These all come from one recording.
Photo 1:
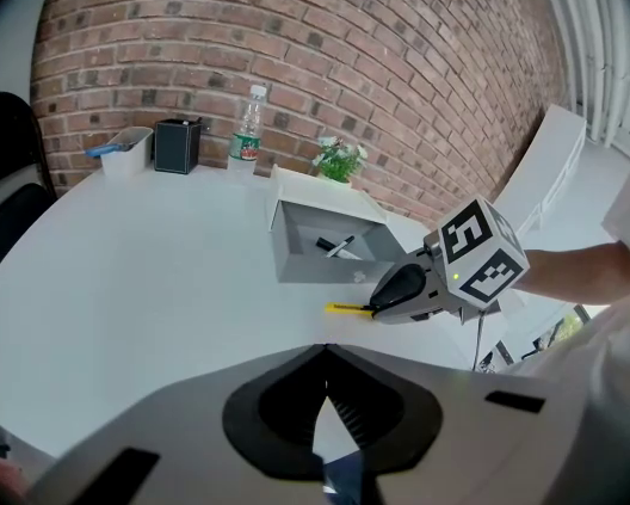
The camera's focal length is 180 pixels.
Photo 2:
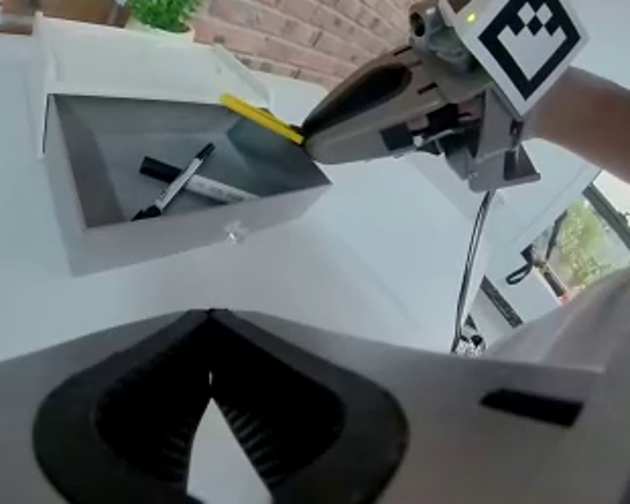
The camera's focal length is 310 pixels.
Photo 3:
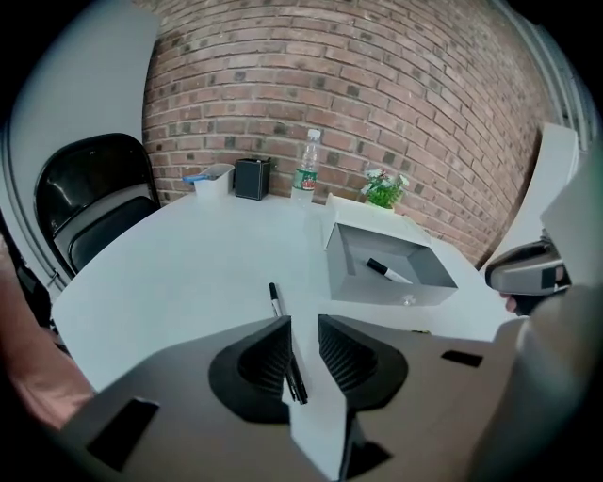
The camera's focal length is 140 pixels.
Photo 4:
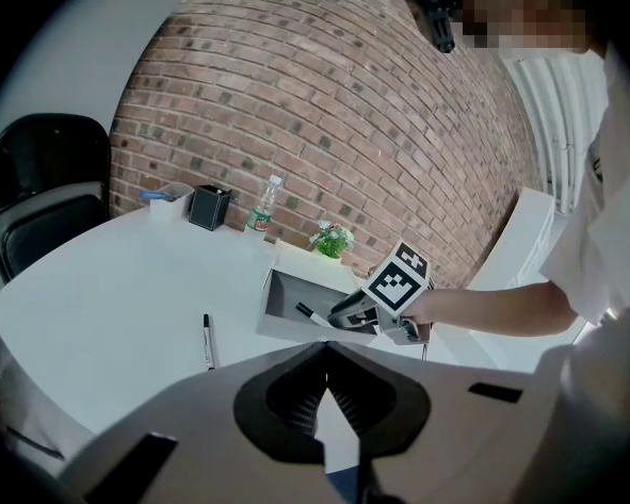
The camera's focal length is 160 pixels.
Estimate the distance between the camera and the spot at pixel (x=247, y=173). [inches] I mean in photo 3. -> The spot at pixel (x=247, y=173) sits about 15.2 inches away.
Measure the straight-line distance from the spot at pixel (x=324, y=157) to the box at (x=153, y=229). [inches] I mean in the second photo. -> Just about 5.2 inches.
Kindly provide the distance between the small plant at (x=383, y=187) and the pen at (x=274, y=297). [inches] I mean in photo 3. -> My estimate is 16.2 inches.
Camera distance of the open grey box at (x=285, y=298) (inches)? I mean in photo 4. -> Maybe 13.8 inches.
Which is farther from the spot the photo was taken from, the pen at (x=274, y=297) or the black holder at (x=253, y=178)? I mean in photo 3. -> Probably the black holder.
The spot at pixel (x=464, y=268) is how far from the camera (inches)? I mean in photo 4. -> About 35.1 inches.
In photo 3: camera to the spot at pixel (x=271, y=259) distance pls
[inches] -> 9.4 inches from the camera.
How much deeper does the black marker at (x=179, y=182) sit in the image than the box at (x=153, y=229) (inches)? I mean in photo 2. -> Depth difference is 2.5 inches.
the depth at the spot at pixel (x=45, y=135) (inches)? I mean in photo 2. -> Roughly 6.3 inches from the viewpoint.
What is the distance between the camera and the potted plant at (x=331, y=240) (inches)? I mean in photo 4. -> It's roughly 20.4 inches from the lens.
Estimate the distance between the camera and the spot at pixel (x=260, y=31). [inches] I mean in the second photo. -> Looks like 21.8 inches.
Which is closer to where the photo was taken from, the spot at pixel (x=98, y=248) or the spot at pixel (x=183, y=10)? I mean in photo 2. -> the spot at pixel (x=98, y=248)
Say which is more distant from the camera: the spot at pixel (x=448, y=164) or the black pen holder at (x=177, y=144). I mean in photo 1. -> I'd go with the spot at pixel (x=448, y=164).
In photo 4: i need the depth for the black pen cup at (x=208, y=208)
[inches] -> I'd estimate 17.0 inches.
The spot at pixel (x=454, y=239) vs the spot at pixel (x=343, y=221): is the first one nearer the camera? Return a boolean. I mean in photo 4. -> False
